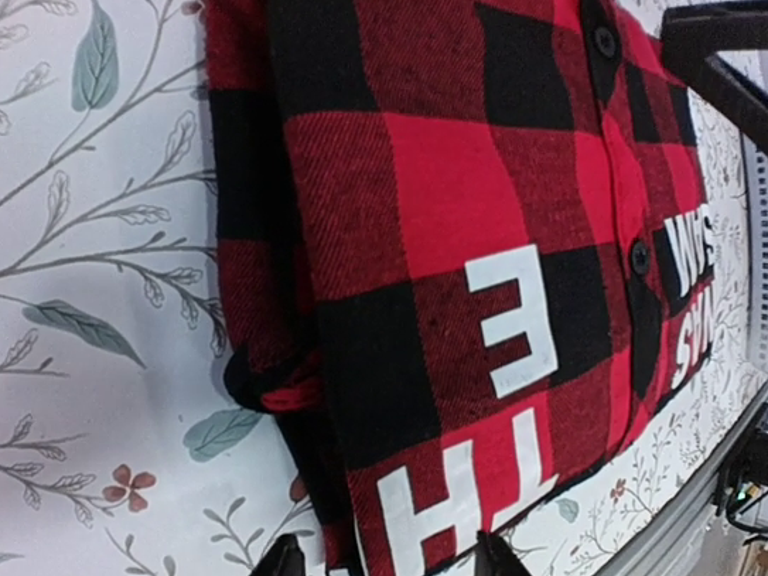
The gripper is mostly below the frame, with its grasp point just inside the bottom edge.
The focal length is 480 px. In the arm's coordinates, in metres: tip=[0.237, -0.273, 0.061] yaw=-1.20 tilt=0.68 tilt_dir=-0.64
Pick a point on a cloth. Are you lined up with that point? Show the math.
Cloth: at (467, 238)
Where the gripper would land if it went straight down: (359, 530)
Gap right in the picture ≈ 0.031 m
Gap up in the picture ≈ 0.067 m
Picture right, in the arm's axes = (cos(yaw), sin(yaw)) = (cos(-1.20), sin(-1.20)) = (0.362, -0.932)
Picture up, in the arm's axes = (-sin(yaw), cos(yaw)) = (0.932, 0.362)
Move = gap right * picture right + gap up * picture up = 0.031 * (0.362, -0.932) + 0.067 * (0.932, 0.362) = (0.074, -0.005) m
Goal = tip + move = (0.237, -0.273) + (0.074, -0.005) = (0.311, -0.278) m
Length of the move = sqrt(0.074^2 + (-0.005)^2) = 0.074 m
Lined up (within 0.02 m)? 0.074 >= 0.02, so no
